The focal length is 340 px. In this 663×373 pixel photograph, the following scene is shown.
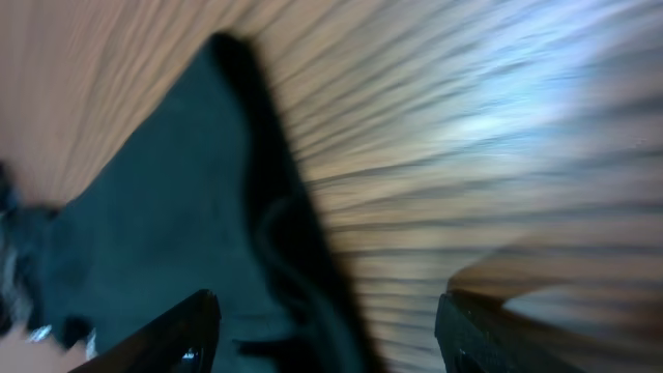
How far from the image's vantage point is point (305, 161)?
0.395 feet

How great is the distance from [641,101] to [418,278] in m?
0.066

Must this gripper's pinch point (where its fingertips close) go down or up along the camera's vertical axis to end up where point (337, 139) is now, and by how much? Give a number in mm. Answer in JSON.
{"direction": "up", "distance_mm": 50}

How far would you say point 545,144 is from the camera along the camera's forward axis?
73 millimetres

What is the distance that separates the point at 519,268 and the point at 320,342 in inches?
3.24

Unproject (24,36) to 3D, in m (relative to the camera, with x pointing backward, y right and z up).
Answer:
(-0.323, -0.295, 0.144)

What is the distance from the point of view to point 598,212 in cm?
6.9

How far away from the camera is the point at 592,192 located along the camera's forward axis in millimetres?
69

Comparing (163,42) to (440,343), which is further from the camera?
(163,42)

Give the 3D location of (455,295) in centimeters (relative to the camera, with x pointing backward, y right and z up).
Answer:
(-8.7, 3.3, -2.9)

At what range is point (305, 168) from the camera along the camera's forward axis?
0.397ft

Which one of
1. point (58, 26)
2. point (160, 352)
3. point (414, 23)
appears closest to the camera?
point (160, 352)

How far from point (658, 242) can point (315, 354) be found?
0.114m

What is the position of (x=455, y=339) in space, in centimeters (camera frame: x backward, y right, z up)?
(-8.3, 3.2, -3.8)

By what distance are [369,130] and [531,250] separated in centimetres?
5.3

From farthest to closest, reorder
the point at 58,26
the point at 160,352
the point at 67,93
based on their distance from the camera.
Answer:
the point at 67,93 > the point at 58,26 > the point at 160,352

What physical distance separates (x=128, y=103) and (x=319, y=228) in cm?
16.0

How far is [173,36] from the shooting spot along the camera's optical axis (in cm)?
15.7

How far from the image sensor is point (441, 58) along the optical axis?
0.271ft

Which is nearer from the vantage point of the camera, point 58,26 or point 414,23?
point 414,23

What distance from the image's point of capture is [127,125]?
214 millimetres

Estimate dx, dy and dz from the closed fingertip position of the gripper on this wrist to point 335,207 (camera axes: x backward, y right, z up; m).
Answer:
(-0.021, 0.002, 0.027)

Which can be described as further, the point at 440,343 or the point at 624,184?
the point at 440,343

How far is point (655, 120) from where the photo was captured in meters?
0.061

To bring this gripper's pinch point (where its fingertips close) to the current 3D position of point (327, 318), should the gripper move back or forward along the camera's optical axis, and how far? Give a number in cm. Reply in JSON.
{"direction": "forward", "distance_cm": 3.2}

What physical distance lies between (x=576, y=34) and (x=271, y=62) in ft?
0.292

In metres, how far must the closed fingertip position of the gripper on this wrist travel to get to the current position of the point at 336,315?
0.033
